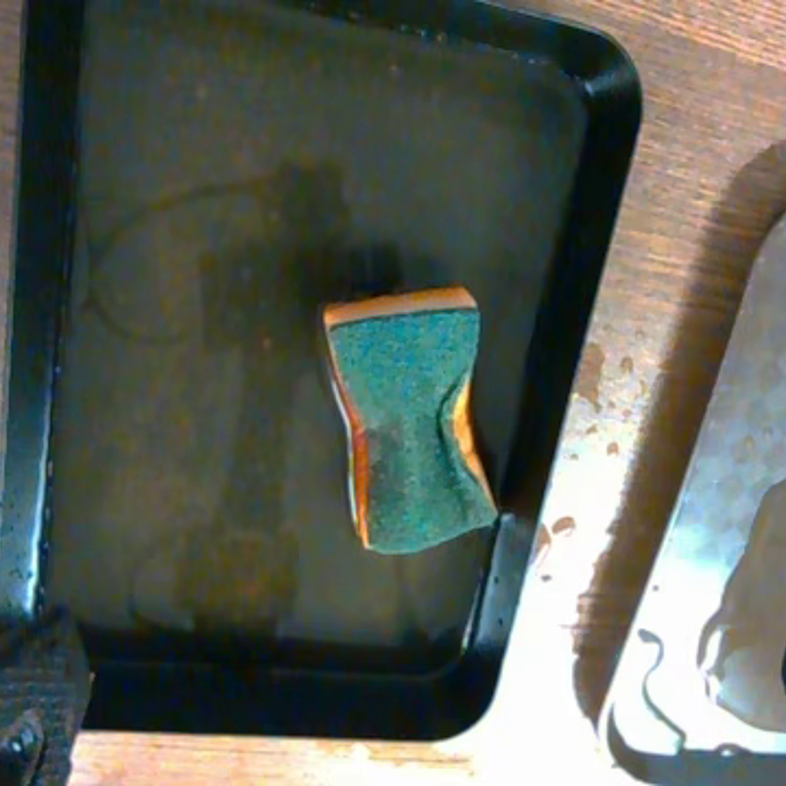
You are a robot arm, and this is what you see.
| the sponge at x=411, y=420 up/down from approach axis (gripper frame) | Down by 50mm |
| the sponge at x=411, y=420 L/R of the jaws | Left |
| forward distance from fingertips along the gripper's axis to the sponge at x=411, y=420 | 158mm |
